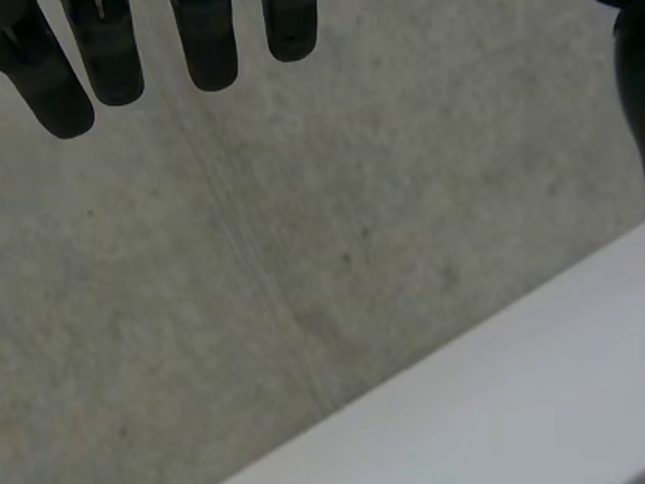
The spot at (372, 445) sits 54.4cm from the camera.
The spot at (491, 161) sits 80.5cm from the camera.
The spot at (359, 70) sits 75.7cm from the camera.
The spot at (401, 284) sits 74.1cm from the camera.
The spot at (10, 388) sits 58.1cm from the camera.
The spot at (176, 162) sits 66.6cm from the camera.
